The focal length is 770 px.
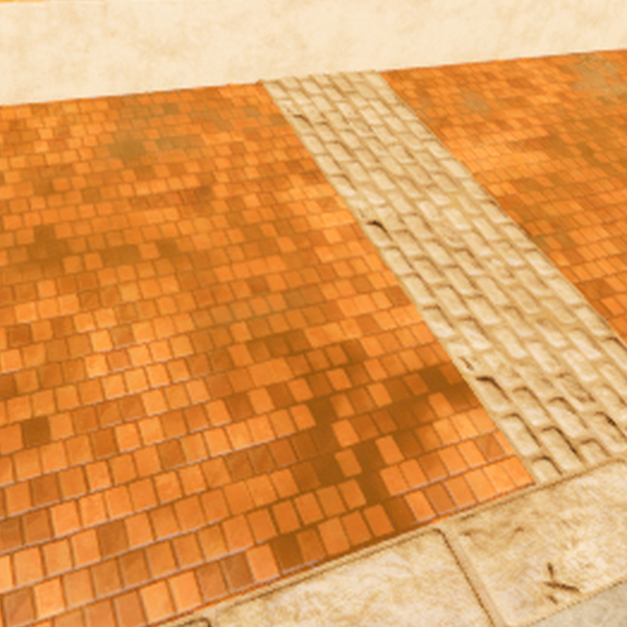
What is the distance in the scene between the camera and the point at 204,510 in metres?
4.16

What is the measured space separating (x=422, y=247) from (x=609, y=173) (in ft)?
7.68

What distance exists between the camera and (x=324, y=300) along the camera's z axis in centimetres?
537

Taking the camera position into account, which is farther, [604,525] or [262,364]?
[262,364]

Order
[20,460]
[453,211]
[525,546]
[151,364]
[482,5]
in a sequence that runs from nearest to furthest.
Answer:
[525,546] → [20,460] → [151,364] → [453,211] → [482,5]

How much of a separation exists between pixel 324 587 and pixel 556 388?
2001 millimetres

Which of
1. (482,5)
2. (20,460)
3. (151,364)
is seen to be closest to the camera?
(20,460)

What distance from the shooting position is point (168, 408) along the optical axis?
4.63m

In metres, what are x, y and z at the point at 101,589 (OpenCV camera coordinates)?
(-0.97, 1.28, 3.85)

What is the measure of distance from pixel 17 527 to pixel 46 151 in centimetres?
345

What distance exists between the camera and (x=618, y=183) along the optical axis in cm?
675

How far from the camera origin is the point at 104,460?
4.35m

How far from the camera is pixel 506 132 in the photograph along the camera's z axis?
7.26 meters

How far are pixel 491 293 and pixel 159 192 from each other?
2718 mm

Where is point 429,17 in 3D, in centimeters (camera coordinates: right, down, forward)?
(125, -313, 778)

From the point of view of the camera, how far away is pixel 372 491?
4.29m

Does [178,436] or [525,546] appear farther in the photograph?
[178,436]

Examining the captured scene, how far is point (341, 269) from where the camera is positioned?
562 centimetres

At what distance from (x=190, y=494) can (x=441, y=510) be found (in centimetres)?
135

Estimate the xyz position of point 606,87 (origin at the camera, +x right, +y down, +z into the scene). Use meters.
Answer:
(3.34, -2.57, 8.20)

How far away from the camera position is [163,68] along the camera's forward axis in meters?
7.19

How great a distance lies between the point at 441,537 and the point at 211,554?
118 centimetres

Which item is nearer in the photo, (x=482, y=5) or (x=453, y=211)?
(x=453, y=211)
